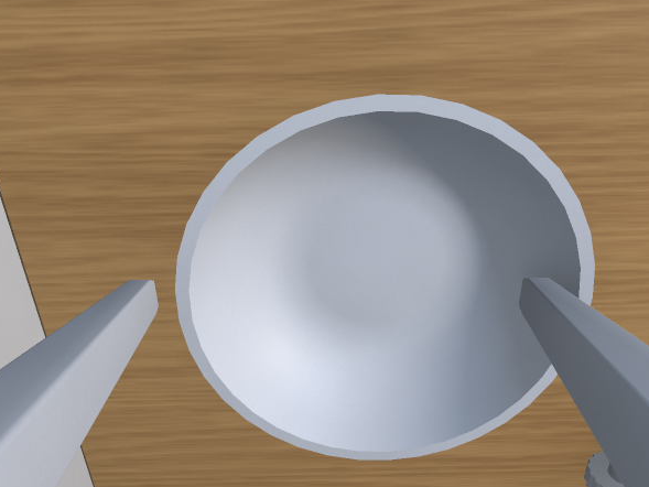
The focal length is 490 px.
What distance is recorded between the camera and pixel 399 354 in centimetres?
13.8

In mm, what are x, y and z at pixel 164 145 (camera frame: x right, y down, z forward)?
(-39, -24, 122)

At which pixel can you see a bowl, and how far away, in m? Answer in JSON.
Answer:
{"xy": [379, 276], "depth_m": 0.130}

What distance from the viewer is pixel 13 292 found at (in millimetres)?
342

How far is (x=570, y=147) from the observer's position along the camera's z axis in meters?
0.119

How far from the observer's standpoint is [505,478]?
0.541ft

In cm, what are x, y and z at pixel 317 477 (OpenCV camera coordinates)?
(-0.2, 7.9, 16.6)

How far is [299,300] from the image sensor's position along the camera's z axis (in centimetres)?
13.4

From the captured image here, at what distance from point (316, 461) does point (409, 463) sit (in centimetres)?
3.1

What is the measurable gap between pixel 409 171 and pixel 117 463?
13.5 cm

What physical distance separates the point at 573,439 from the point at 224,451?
114 millimetres

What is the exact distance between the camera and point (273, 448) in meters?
0.161

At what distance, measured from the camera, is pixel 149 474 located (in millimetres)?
167

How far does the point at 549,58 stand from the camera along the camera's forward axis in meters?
0.112
